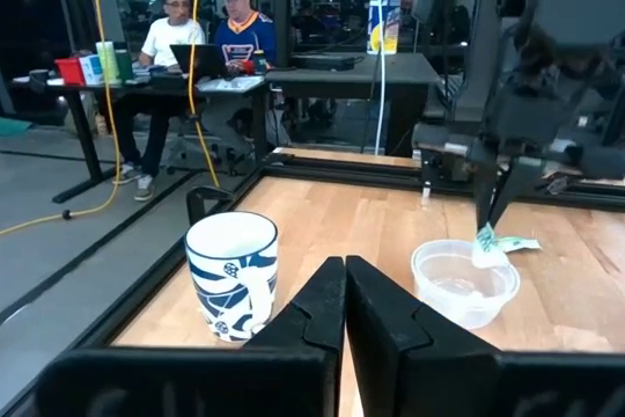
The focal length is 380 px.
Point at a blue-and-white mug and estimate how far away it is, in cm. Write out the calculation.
Location: (233, 238)
Edges: (191, 276), (276, 276)
Span in the image = 276 - 191 = 85 px
True span ≈ 7.6 cm
Depth = focal length * true span / span in the image = 380 * 7.6 / 85 = 34.0 cm
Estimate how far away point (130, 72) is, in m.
2.14
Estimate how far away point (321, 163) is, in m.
0.78
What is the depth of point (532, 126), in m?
0.30
